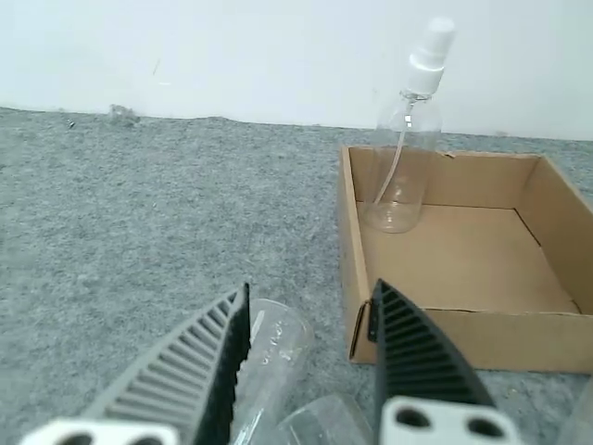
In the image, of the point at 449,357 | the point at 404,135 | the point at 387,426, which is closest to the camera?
the point at 387,426

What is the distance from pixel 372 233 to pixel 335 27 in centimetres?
21.6

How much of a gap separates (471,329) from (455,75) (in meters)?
0.311

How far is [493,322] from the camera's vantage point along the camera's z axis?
0.679 ft

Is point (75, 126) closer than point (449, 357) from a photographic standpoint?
No

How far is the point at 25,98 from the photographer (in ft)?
1.526

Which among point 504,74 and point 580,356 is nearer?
point 580,356

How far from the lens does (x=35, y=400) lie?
0.713 feet

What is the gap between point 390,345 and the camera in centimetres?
9.9

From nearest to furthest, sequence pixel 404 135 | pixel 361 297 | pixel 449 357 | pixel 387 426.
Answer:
pixel 387 426 < pixel 449 357 < pixel 361 297 < pixel 404 135

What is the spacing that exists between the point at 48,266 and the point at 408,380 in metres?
0.282

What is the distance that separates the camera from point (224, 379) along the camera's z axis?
95 mm

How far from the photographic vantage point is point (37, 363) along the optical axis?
233 millimetres

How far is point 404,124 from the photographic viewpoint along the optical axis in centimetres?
27.7

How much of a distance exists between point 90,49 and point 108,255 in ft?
0.824

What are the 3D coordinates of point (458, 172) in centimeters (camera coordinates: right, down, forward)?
(12.9, -4.1, 33.5)

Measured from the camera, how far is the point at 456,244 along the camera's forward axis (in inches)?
12.56

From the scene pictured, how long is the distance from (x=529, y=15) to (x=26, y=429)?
500 millimetres

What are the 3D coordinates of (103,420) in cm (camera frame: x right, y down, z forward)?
(-3.4, 3.5, 7.4)

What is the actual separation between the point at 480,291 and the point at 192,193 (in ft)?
0.781

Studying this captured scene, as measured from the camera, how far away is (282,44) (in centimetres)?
42.0

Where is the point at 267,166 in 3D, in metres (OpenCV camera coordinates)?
(-0.028, -0.056, 0.399)

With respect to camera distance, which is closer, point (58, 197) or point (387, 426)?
point (387, 426)
